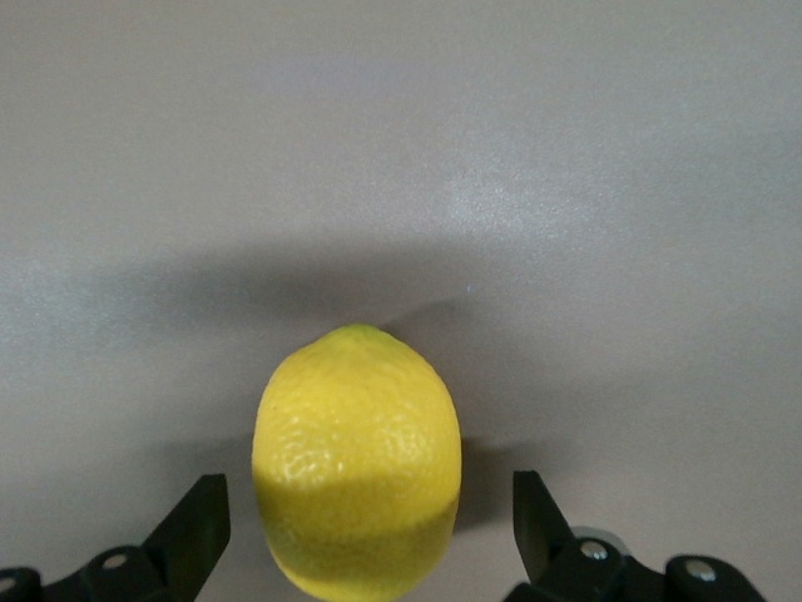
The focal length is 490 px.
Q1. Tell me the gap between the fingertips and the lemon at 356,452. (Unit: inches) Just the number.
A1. 1.8

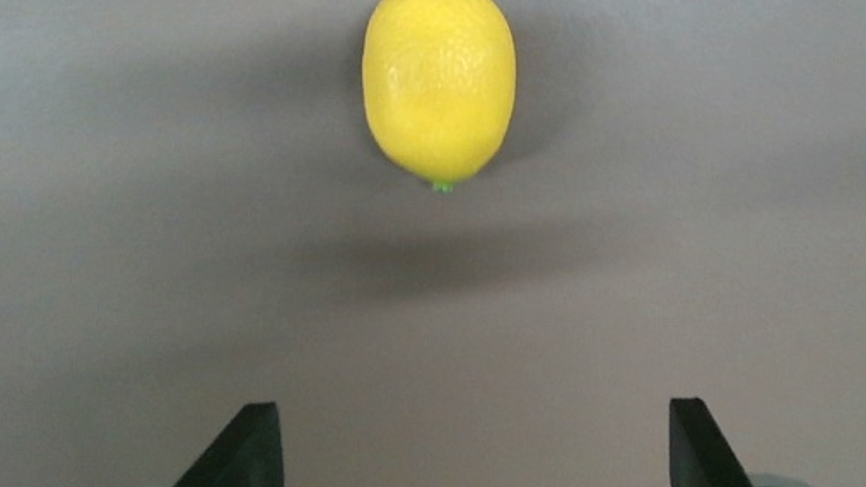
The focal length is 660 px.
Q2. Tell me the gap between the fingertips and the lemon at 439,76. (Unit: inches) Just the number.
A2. 5.2

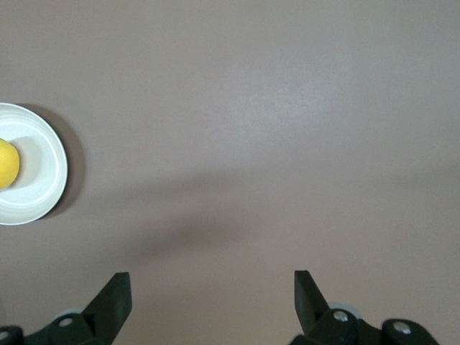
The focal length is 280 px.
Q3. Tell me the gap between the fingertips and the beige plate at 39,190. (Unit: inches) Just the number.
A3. 17.4

